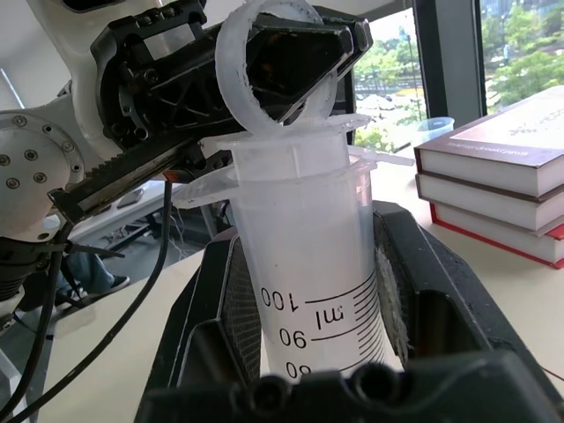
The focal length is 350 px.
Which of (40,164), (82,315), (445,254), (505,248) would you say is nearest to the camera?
(445,254)

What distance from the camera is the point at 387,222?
8.2 cm

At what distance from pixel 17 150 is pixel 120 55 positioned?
4.06 inches

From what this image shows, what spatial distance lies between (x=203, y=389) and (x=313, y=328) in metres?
0.031

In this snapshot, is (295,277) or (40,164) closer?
(295,277)

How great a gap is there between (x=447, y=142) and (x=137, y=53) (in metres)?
0.419

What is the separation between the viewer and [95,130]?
0.165 meters

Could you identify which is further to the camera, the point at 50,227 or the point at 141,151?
the point at 50,227

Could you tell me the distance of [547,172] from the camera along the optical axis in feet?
1.064

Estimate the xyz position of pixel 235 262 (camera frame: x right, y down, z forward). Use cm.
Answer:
(-1.0, 1.2, 8.3)

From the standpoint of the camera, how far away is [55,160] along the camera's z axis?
18.8 cm

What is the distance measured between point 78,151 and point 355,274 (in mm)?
174

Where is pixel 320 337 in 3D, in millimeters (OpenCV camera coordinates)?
(10, 30, 82)

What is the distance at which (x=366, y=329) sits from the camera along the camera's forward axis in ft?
0.282

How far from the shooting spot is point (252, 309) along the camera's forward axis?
8.6cm

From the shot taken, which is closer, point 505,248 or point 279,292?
point 279,292

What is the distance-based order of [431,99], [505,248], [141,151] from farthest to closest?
[431,99]
[505,248]
[141,151]

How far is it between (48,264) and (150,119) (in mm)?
160

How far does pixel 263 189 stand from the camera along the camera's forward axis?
3.01 inches

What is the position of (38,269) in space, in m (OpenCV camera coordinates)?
(-0.153, 0.037, 0.223)

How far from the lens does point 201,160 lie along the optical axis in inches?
4.85

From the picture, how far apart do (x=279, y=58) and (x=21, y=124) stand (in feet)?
0.531

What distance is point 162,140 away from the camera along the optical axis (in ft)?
0.366
